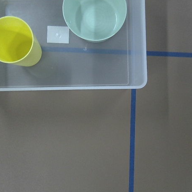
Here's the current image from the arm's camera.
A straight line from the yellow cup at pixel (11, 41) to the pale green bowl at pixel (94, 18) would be 6.7 in long.
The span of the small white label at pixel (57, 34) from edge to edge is 1.8 in.
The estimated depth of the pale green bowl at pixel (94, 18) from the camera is 16.0 in.
